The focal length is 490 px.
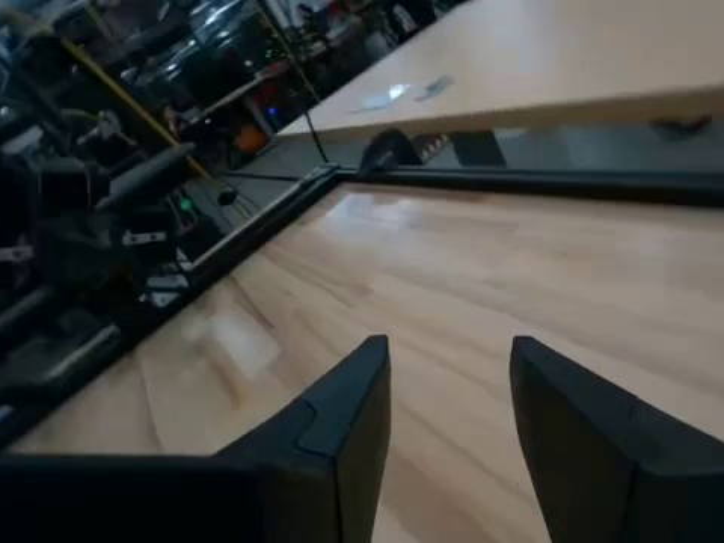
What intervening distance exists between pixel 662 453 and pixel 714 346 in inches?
8.92

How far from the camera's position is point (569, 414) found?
73 mm

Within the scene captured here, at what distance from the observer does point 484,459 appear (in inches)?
10.12

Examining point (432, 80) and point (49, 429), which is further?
point (432, 80)

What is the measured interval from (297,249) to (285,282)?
0.079 meters

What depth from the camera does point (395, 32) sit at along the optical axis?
3562mm

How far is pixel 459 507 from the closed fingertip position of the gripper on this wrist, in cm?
17.1

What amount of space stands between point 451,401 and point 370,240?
0.931ft

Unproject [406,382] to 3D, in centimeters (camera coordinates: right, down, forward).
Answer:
(3.1, 7.7, 33.8)

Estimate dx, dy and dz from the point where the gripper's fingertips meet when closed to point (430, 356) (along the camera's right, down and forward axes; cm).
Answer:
(3.0, 4.2, 23.8)

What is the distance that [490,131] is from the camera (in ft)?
1.953

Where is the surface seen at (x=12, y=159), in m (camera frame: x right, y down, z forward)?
(-0.337, -0.109, 0.497)

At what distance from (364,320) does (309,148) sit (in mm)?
785

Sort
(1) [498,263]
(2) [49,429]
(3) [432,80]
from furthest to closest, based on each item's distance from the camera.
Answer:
(3) [432,80] > (2) [49,429] > (1) [498,263]

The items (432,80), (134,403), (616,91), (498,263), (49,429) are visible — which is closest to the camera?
(498,263)

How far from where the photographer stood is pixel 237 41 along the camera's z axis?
3.709 meters

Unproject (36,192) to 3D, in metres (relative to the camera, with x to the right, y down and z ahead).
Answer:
(-0.312, -0.076, 0.494)

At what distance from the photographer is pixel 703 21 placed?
1.466 feet

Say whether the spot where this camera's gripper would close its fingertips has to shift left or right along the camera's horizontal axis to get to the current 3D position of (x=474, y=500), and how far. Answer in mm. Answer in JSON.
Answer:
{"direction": "right", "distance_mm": 38}

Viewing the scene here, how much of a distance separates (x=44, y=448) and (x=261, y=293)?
30.1 centimetres

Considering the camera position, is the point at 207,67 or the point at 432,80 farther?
the point at 207,67

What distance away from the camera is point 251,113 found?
12.730 ft

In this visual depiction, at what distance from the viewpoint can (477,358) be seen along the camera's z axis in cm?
31.9

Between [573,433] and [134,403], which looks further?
[134,403]

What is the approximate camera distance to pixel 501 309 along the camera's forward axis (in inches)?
13.51

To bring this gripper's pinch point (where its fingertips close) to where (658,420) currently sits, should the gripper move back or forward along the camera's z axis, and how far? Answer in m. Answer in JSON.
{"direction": "back", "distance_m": 0.043}

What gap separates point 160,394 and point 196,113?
3.609m
